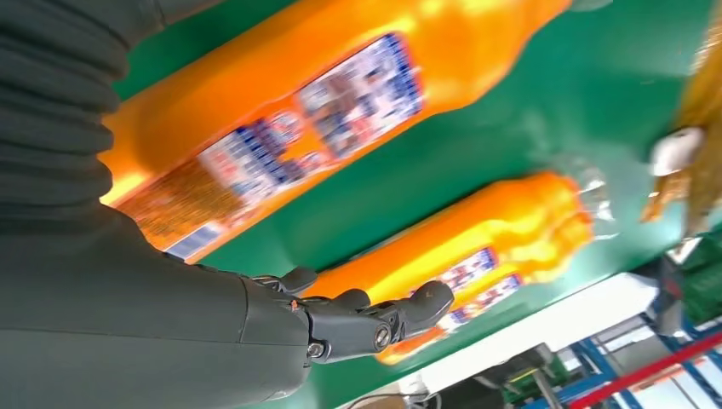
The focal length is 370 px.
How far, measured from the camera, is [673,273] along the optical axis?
2.073ft

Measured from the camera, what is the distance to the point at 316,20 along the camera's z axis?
0.160 m

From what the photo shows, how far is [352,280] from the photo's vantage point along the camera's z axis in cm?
30.5

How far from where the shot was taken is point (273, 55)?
0.161m

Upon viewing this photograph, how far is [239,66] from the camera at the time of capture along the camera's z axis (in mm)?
160

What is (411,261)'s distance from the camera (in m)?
0.304

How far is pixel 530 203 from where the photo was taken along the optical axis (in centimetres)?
29.6
